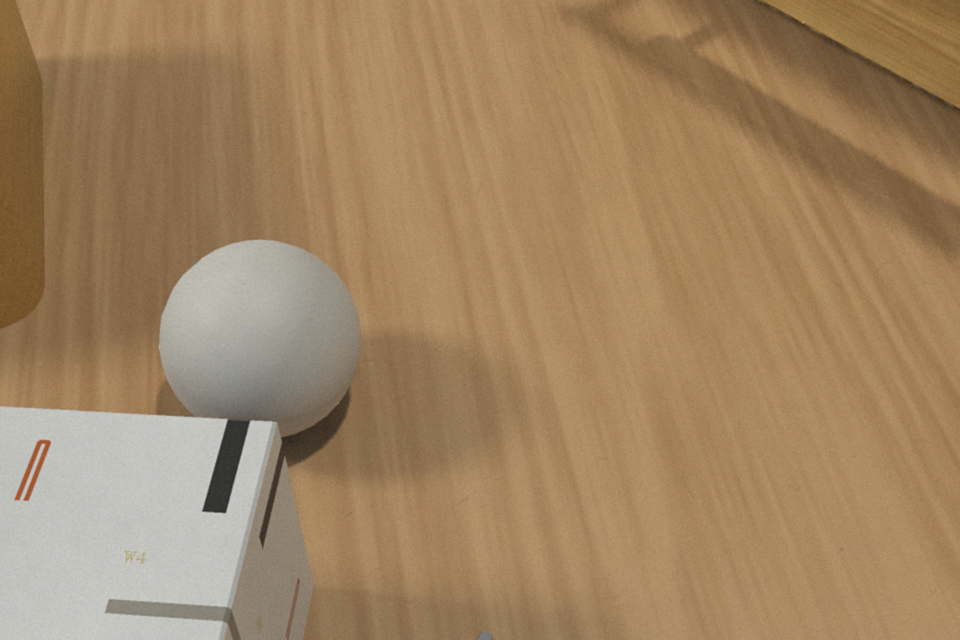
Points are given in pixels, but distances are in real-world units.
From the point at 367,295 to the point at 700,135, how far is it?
0.131 meters

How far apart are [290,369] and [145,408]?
0.212 ft

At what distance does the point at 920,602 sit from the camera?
32.0cm

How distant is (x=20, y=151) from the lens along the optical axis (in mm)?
403

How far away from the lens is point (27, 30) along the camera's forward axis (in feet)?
1.617

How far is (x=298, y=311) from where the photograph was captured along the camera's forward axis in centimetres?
32.6

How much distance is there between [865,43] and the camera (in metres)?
0.448

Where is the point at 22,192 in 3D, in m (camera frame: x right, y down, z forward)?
(-0.138, -0.039, 0.393)

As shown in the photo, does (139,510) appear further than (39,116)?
No

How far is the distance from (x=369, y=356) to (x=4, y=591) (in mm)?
147

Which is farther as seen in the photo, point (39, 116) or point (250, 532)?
point (39, 116)

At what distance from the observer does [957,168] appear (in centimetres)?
42.7

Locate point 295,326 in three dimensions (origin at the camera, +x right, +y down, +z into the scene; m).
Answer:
(-0.046, 0.002, 0.324)

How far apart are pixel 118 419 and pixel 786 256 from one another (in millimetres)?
216

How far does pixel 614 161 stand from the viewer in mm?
434

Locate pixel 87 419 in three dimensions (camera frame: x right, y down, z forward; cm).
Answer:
(-8.4, 2.1, 27.8)

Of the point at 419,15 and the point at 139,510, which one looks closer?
the point at 139,510

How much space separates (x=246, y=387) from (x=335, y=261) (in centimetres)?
8.9

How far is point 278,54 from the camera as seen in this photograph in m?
0.479

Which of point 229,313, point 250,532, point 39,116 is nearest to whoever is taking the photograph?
point 250,532

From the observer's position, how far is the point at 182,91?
465mm

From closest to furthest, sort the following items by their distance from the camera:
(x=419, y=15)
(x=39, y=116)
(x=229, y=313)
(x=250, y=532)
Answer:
(x=250, y=532), (x=229, y=313), (x=39, y=116), (x=419, y=15)

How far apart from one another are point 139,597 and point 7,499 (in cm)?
3.9
